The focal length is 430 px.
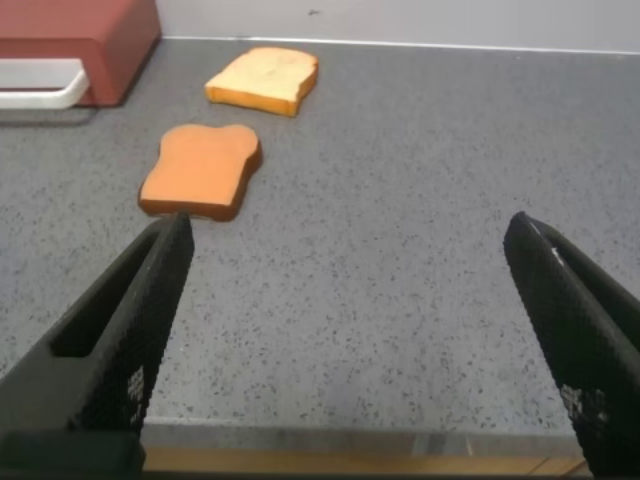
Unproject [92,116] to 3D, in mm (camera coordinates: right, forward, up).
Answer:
(-254, 480, 138)

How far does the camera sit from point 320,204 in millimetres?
384

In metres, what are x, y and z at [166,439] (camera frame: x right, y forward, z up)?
(-0.092, 0.256, -0.119)

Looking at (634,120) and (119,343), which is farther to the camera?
(634,120)

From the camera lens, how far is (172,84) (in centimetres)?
53.4

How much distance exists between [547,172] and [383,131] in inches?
6.66

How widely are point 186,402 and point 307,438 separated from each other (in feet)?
0.25

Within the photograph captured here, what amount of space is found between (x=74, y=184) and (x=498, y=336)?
38.2 cm

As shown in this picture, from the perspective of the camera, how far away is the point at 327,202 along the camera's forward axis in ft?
1.27

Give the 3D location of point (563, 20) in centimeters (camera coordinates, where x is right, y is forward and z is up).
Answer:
(34.4, 61.2, 30.9)

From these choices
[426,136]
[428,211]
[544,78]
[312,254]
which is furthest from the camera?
[544,78]

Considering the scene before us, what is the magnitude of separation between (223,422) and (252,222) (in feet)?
0.55

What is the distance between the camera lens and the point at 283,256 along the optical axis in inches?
13.39

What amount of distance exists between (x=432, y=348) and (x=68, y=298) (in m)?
0.26

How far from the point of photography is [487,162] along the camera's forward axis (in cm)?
43.6

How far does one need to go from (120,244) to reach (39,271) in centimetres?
6.0

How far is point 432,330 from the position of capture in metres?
0.30

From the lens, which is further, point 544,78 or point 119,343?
point 544,78

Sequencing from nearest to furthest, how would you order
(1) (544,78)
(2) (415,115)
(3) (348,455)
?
(3) (348,455) → (2) (415,115) → (1) (544,78)

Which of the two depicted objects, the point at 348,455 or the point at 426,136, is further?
the point at 426,136

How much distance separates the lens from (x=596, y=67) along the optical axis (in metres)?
0.60

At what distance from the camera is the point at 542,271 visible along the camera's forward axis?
0.339 ft

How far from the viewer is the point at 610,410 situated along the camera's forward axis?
77 mm
